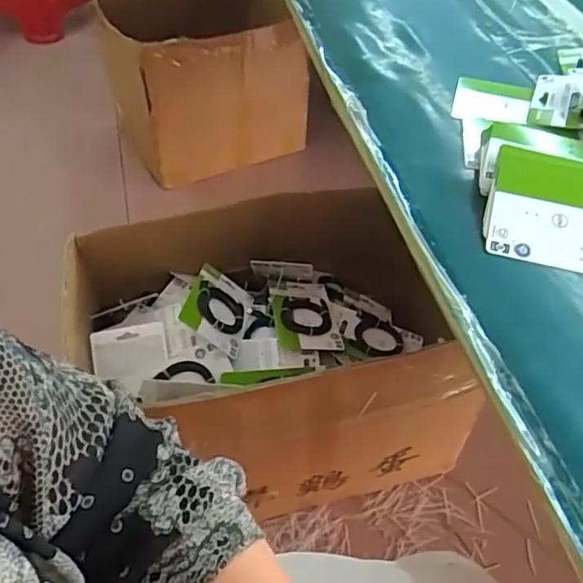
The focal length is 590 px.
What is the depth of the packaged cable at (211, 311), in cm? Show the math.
Edges: (188, 288), (245, 331)
Actual size ≈ 11.0 cm
Size in the image = √((245 − 188)² + (331 − 288)²) = 71 px
Distance = focal length × actual size ÷ size in the image = 590 × 11.0 ÷ 71 = 91.4 cm
